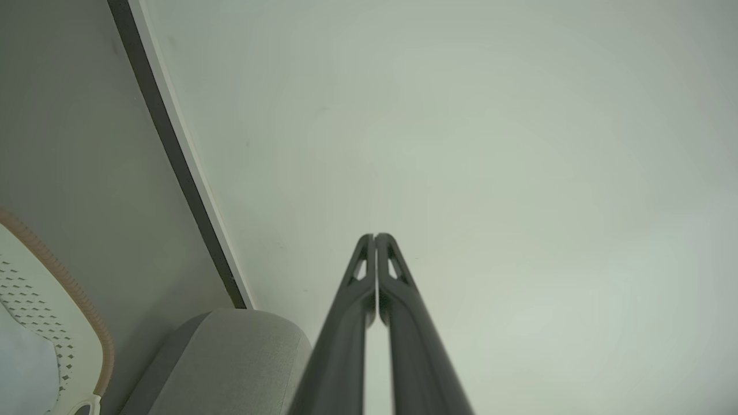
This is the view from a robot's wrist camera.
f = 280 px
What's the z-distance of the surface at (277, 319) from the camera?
around 66.4 centimeters
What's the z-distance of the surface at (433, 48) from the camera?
around 51.6 centimeters
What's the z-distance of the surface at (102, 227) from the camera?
around 49.9 centimeters
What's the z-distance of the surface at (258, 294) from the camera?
around 93.6 centimeters
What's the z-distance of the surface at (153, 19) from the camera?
around 50.0 centimeters
